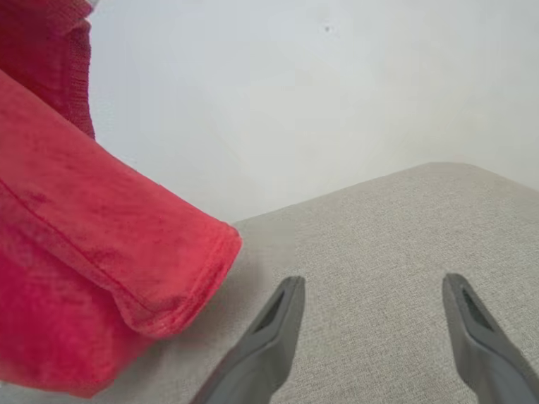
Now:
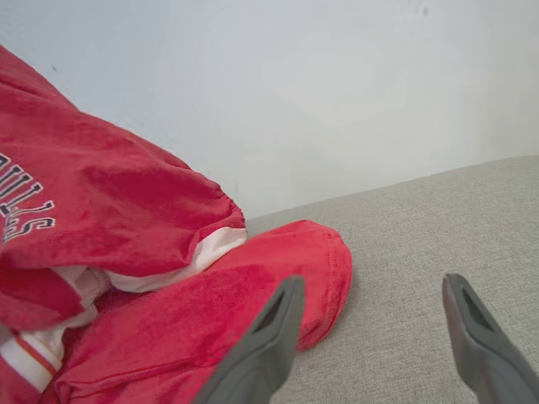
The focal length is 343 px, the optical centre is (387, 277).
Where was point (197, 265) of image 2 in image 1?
moved
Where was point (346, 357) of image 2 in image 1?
hidden
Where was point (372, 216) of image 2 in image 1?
[281, 235]
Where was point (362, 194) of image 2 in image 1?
[275, 213]
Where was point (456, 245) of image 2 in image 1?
[357, 256]
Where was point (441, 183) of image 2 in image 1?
[352, 196]
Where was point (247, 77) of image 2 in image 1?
[147, 100]
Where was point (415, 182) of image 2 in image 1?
[328, 196]
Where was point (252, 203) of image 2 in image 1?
hidden
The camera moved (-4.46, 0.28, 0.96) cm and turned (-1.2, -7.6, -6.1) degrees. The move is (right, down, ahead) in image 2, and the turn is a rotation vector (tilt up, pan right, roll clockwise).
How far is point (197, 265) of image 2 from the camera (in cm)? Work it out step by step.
In image 1: it moved, so can't triangulate
Depth ≈ 24.4 cm
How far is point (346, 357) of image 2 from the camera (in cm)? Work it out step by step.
In image 1: hidden, so can't triangulate
Depth ≈ 22.1 cm
